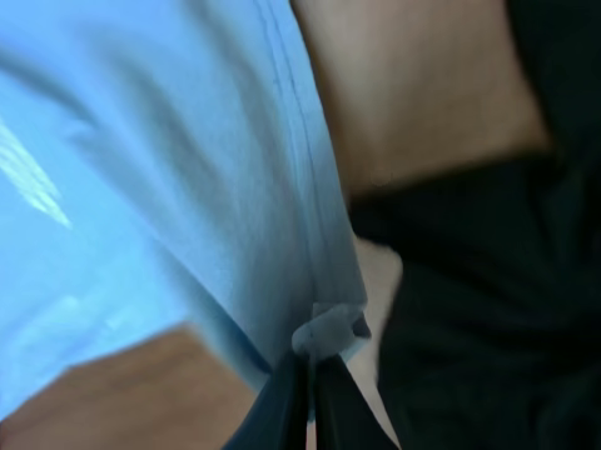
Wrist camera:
distance the spot at pixel column 229, row 184 and the spot at pixel column 148, row 279
A. 6 cm B. 9 cm
B. 9 cm
What's the distance to the spot at pixel column 447, row 184 from the camera position?
A. 23 cm B. 40 cm C. 14 cm D. 8 cm
A. 23 cm
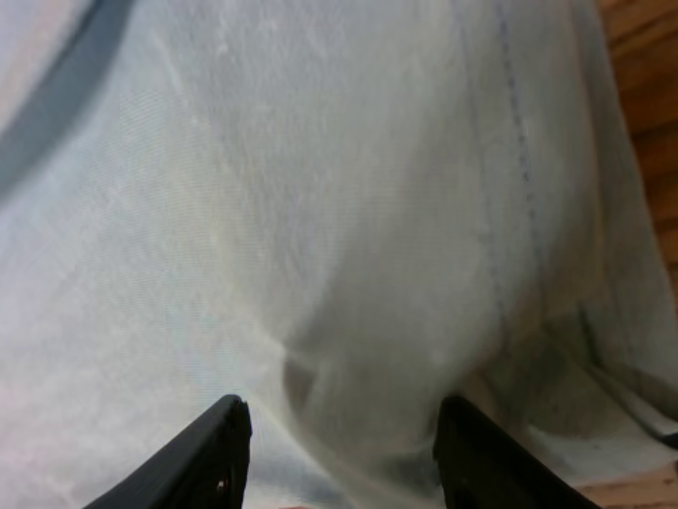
distance the spot at pixel column 75, row 323 and the spot at pixel column 232, row 362
A. 3 cm B. 6 cm
B. 6 cm
What's the distance to the spot at pixel column 232, row 362 from the camera position?
A. 63 cm B. 29 cm C. 13 cm D. 138 cm
C. 13 cm
